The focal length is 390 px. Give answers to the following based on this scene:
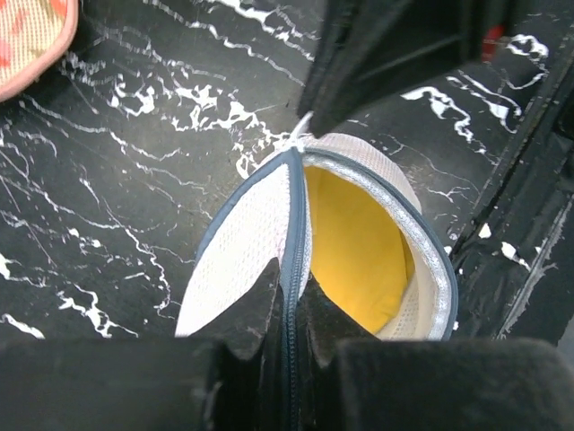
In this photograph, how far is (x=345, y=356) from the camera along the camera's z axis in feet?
0.11

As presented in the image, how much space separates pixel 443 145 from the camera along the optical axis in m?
0.37

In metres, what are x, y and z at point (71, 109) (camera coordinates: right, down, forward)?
(-0.197, -0.097, 0.357)

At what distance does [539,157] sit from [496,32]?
0.887ft

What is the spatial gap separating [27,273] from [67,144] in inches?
4.72

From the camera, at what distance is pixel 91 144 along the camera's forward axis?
1.165ft

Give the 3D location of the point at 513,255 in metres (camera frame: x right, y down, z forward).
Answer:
(0.218, 0.038, 0.366)

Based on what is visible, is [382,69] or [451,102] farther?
[451,102]

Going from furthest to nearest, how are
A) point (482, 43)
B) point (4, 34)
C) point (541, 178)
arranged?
1. point (541, 178)
2. point (4, 34)
3. point (482, 43)

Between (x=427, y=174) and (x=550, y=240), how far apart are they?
0.14 meters

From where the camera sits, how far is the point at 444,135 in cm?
37.3

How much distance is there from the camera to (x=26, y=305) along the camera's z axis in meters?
0.34

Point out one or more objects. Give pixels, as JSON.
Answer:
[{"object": "yellow bra", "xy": [352, 251]}]

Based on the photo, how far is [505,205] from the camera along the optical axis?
370mm

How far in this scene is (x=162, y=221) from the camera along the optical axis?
35.2cm

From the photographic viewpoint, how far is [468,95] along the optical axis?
1.240ft

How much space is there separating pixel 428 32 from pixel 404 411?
17.0 cm

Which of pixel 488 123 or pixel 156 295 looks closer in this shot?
pixel 156 295
